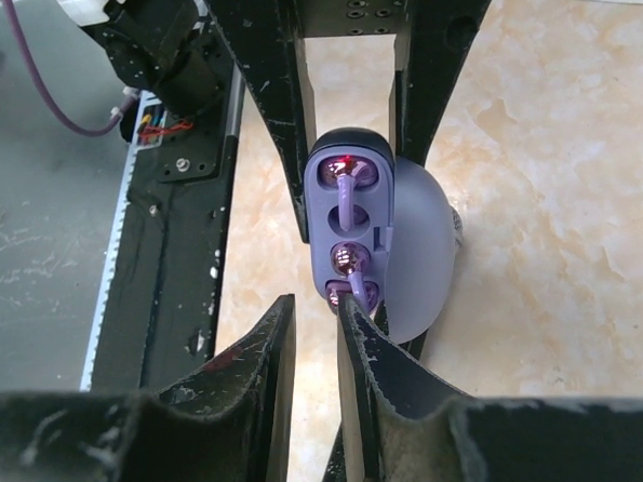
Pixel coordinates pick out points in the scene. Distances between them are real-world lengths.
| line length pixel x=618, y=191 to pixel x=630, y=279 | 0.067 m. |
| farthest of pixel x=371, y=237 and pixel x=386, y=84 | Pixel x=386, y=84. |
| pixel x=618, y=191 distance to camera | 0.337 m. |
